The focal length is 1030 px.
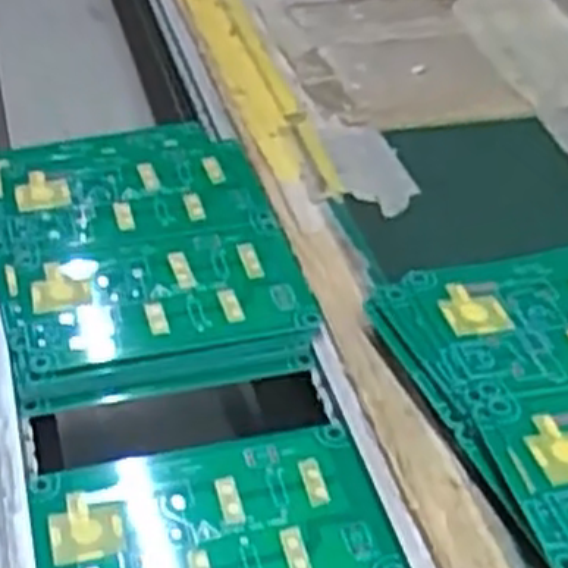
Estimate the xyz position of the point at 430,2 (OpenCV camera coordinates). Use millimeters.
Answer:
(106, -204, 769)

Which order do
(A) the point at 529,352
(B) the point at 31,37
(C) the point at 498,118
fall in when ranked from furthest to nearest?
1. (B) the point at 31,37
2. (C) the point at 498,118
3. (A) the point at 529,352

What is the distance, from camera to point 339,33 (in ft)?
2.41

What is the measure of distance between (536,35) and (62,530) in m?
0.50

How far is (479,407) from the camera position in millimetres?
419

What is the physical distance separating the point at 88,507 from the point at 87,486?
0.01 metres

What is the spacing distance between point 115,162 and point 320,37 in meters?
0.21

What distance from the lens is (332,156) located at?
59.7 cm

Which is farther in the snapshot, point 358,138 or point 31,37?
point 31,37

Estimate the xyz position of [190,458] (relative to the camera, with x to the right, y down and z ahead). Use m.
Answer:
(-0.039, 0.073, 0.429)

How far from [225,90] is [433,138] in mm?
135

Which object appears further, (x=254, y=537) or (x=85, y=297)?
(x=85, y=297)

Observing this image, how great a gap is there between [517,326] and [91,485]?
0.640 ft

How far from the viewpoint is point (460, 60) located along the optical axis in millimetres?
705

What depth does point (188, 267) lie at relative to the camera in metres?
0.51

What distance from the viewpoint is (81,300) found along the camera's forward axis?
49.2 cm

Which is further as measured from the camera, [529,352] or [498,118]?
[498,118]

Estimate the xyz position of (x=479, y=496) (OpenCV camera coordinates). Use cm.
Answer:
(7.6, 8.3, 40.4)

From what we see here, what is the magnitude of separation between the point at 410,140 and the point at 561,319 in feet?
0.64

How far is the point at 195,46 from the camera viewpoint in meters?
0.71

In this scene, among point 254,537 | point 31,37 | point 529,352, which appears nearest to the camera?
point 254,537

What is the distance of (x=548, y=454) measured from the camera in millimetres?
399

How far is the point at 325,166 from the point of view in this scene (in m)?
0.59
